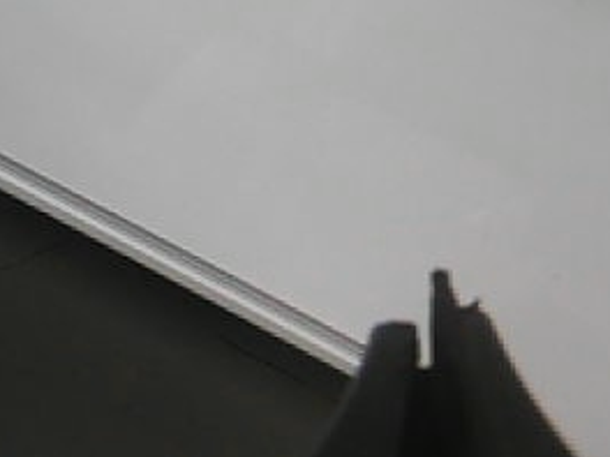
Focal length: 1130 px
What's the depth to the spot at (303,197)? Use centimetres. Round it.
49
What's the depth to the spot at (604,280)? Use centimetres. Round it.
45
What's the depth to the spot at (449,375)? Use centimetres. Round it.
10
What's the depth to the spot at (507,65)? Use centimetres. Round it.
43
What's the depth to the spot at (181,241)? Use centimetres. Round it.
53
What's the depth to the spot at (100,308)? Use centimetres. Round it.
129
